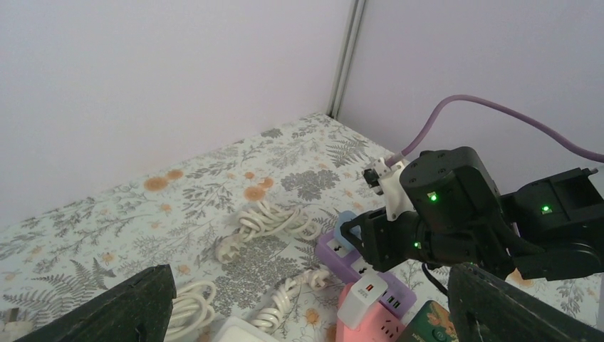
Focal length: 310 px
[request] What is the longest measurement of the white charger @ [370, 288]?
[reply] 7.0 centimeters
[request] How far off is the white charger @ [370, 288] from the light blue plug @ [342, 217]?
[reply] 12.9 centimeters
